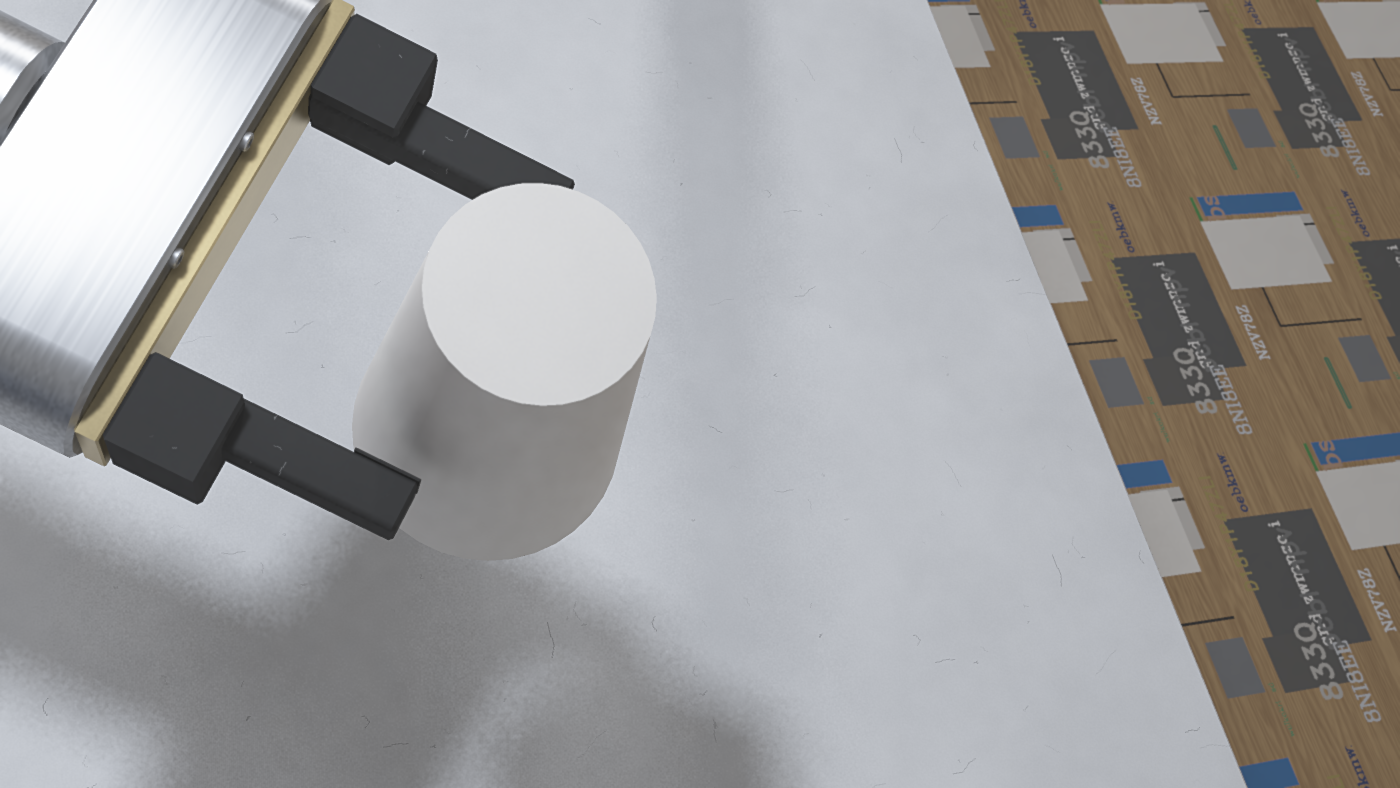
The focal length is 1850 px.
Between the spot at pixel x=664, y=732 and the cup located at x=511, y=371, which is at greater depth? the spot at pixel x=664, y=732
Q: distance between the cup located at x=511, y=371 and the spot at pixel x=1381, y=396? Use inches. around 60.0 inches
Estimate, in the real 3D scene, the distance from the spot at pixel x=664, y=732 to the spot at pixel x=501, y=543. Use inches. around 8.0 inches
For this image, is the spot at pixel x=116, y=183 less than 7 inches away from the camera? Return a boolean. false
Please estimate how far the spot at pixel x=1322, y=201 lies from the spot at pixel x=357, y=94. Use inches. around 62.8 inches
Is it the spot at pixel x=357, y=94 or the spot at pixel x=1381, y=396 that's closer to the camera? the spot at pixel x=357, y=94
